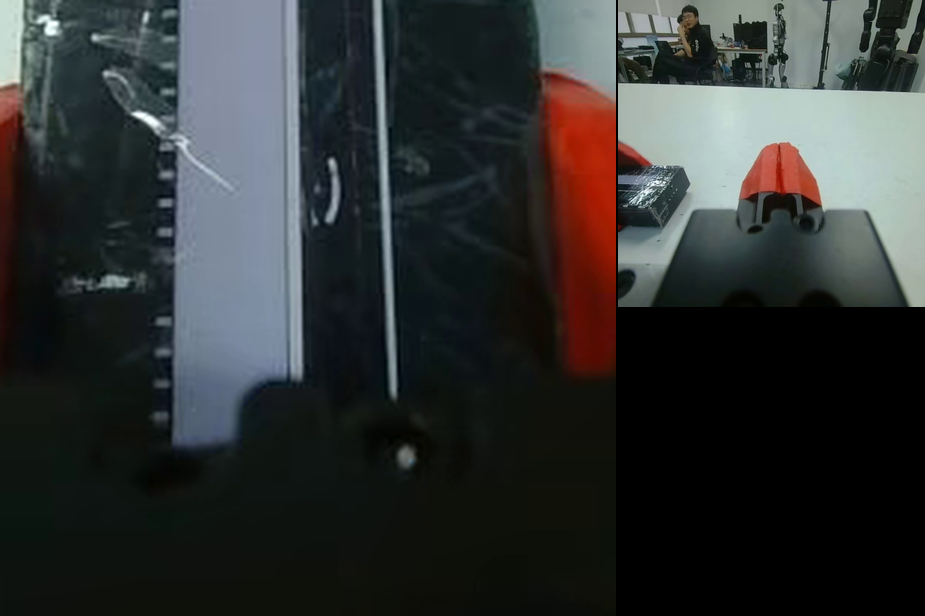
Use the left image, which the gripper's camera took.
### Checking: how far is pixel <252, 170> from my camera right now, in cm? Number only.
10.0

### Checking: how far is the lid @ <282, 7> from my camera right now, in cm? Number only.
10.2

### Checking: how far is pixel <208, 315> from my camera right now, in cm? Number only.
9.9

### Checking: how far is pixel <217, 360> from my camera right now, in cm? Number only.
9.9

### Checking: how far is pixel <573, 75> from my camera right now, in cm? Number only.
11.5

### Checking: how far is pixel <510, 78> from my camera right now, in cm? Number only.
10.2

